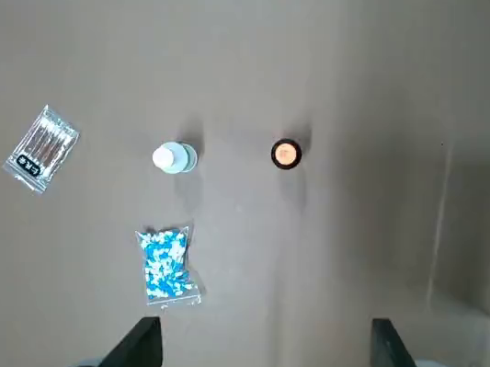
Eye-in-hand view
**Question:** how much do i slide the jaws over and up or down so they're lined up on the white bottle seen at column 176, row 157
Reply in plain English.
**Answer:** You'd go 15.7 cm to the left and 7.7 cm up.

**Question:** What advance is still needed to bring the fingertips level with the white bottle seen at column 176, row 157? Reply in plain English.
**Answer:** 36.6 cm more.

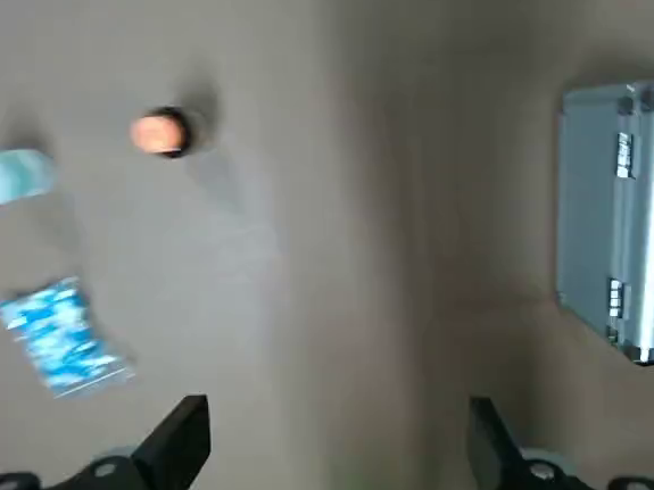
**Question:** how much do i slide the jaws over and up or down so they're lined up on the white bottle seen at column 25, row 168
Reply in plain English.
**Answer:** You'd go 31.9 cm to the left and 10.4 cm up.

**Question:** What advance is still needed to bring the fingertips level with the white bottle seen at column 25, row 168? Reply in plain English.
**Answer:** 27.0 cm more.

